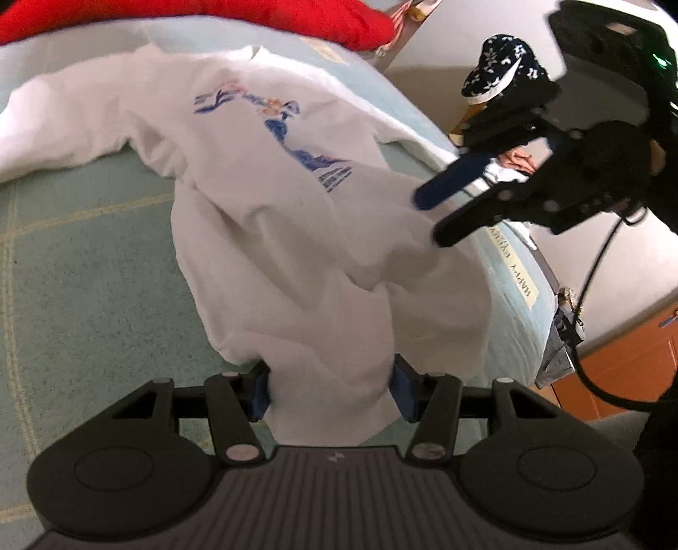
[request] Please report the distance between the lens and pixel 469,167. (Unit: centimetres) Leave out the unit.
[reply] 17.8
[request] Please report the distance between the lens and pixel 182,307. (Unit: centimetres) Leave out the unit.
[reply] 15.2
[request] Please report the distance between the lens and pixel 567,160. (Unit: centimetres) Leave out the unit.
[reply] 13.3
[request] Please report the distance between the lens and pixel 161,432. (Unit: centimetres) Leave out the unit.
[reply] 6.0
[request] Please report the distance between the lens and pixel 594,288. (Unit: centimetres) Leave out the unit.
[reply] 124.9
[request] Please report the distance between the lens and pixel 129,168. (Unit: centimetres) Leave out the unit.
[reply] 17.5
